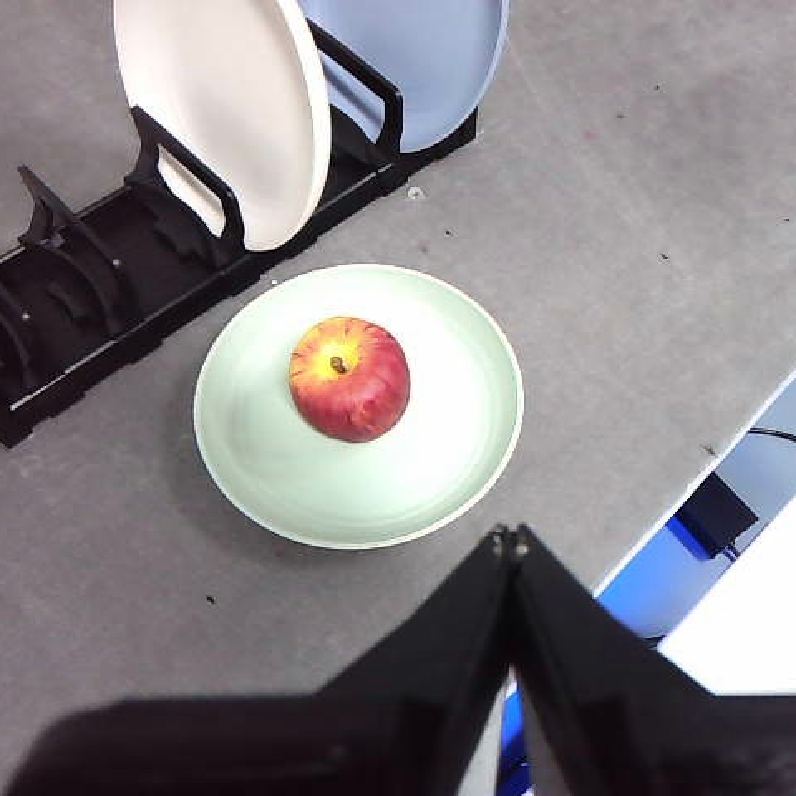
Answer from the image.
How wide is the apple from the gripper's point of view?
Answer: 68 mm
Measure the apple at column 349, row 377 to the plate at column 322, row 490, straight line.
Answer: 78 mm
will need to grip the plate at column 322, row 490, how wide is it
Answer: 200 mm
